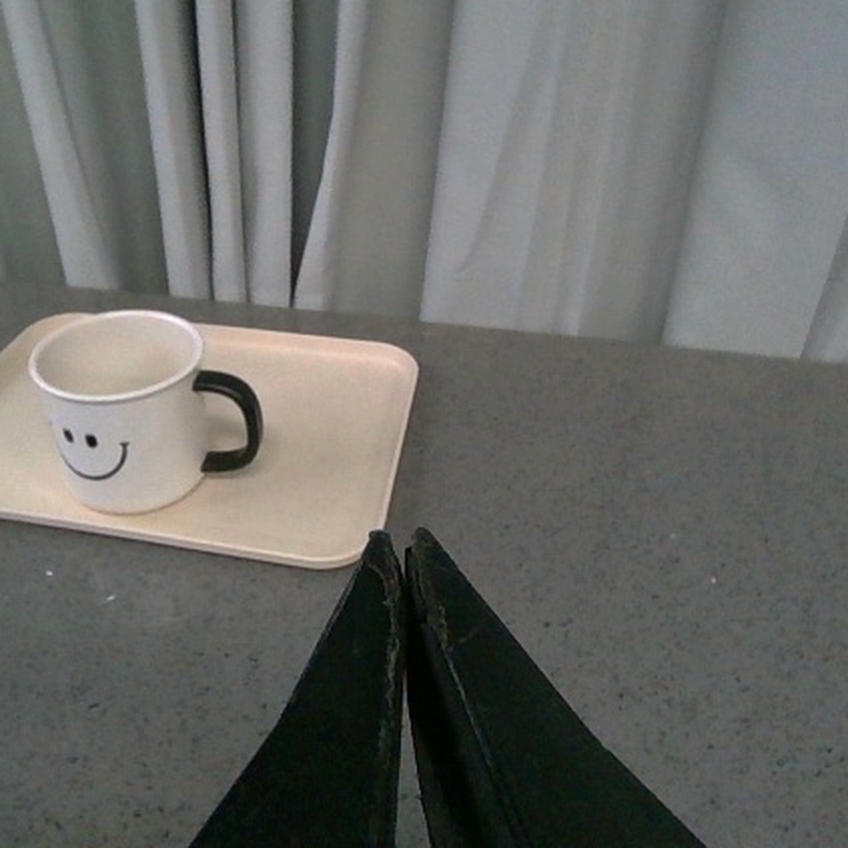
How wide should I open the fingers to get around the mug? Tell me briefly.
About 99mm.
